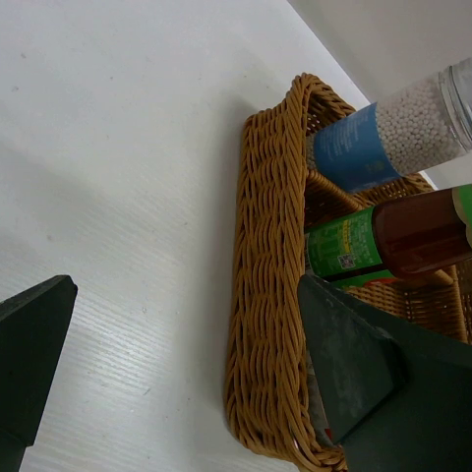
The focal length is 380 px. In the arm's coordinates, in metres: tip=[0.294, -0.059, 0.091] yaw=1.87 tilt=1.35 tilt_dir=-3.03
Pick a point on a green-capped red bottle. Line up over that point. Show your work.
Green-capped red bottle: at (416, 235)
Where the gripper would land: (92, 317)
Offset right in the picture ≈ 0.140 m
Offset up in the picture ≈ 0.047 m
Picture right, in the arm's axes = (cos(yaw), sin(yaw)) = (cos(1.87), sin(1.87)) = (-0.295, 0.956)
Picture up, in the arm's axes = (-sin(yaw), cos(yaw)) = (-0.956, -0.295)
Move = offset right × picture right + offset up × picture up = 0.140 × (-0.295, 0.956) + 0.047 × (-0.956, -0.295) = (-0.086, 0.120) m
New position = tip + move = (0.294, -0.059) + (-0.086, 0.120) = (0.208, 0.061) m
Length of the move = √((-0.086)² + 0.120²) = 0.148 m
Lined up before moving (within 0.02 m)? 0.148 ≥ 0.02, so no
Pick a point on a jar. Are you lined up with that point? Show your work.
Jar: at (441, 118)
Where the gripper would land: (92, 317)
Offset right in the picture ≈ 0.148 m
Offset up in the picture ≈ 0.119 m
Picture right, in the arm's axes = (cos(yaw), sin(yaw)) = (cos(1.87), sin(1.87)) = (-0.295, 0.956)
Picture up, in the arm's axes = (-sin(yaw), cos(yaw)) = (-0.956, -0.295)
Move = offset right × picture right + offset up × picture up = 0.148 × (-0.295, 0.956) + 0.119 × (-0.956, -0.295) = (-0.157, 0.106) m
New position = tip + move = (0.294, -0.059) + (-0.157, 0.106) = (0.137, 0.047) m
Length of the move = √((-0.157)² + 0.106²) = 0.189 m
Lined up (within 0.02 m)? 0.189 ≥ 0.02, so no
